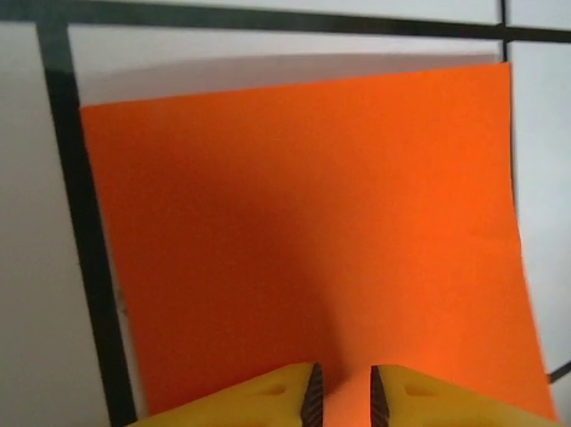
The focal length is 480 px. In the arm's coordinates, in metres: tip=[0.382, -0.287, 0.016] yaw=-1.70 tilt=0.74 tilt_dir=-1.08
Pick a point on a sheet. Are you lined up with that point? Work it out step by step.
Sheet: at (306, 245)
Going straight down, the gripper lands at: (335, 379)
Gap right in the picture ≈ -0.008 m
Gap up in the picture ≈ 0.028 m
Picture right, in the arm's axes = (cos(yaw), sin(yaw)) = (cos(-1.70), sin(-1.70)) = (-0.129, -0.992)
Picture up, in the arm's axes = (-sin(yaw), cos(yaw)) = (0.992, -0.129)
Move = gap right × picture right + gap up × picture up = -0.008 × (-0.129, -0.992) + 0.028 × (0.992, -0.129) = (0.029, 0.004) m
Goal = tip + move = (0.382, -0.287) + (0.029, 0.004) = (0.411, -0.283) m
Distance to move = √(0.029² + 0.004²) = 0.029 m
Lined up (within 0.02 m)? 0.029 ≥ 0.02, so no
